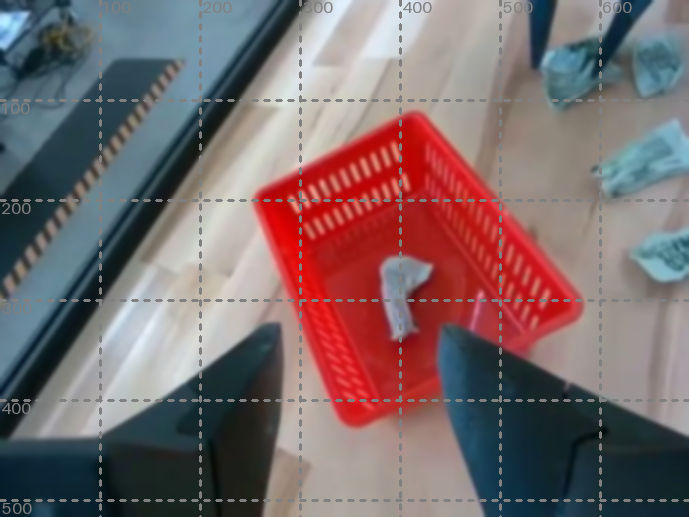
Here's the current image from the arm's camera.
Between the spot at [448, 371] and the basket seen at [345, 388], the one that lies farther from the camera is the basket seen at [345, 388].
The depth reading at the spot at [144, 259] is 353 mm.
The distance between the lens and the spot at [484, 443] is 84 mm.
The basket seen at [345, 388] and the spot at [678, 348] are 159 mm apart.
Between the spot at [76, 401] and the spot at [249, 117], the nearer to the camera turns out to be the spot at [76, 401].
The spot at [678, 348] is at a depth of 227 mm.
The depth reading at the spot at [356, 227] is 310 mm.
